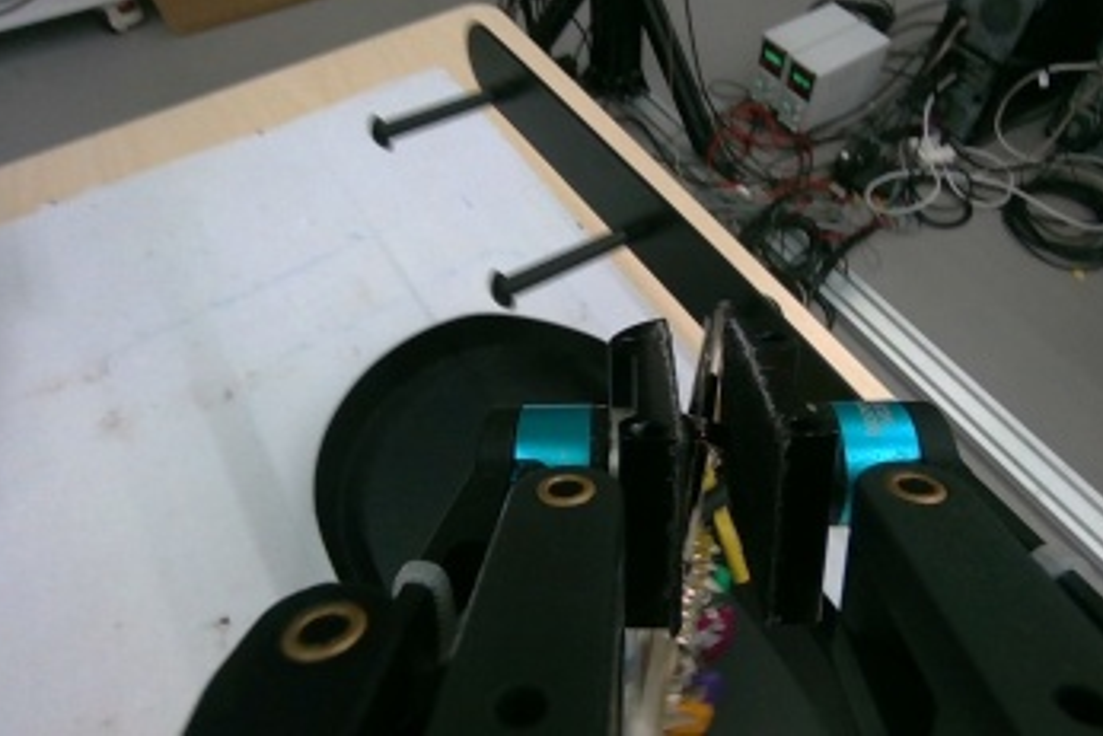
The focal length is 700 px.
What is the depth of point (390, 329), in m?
0.370
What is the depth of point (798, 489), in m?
0.077
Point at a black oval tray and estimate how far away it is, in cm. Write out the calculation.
Position in the image: (368, 450)
Endpoints: (320, 527), (554, 324)
Apparent span = √((554 - 320)² + (527 - 324)²) = 310 px
True span ≈ 13.8 cm
Distance from the camera = focal length × true span / apparent span = 700 × 13.8 / 310 = 31.2 cm
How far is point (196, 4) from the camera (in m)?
1.544
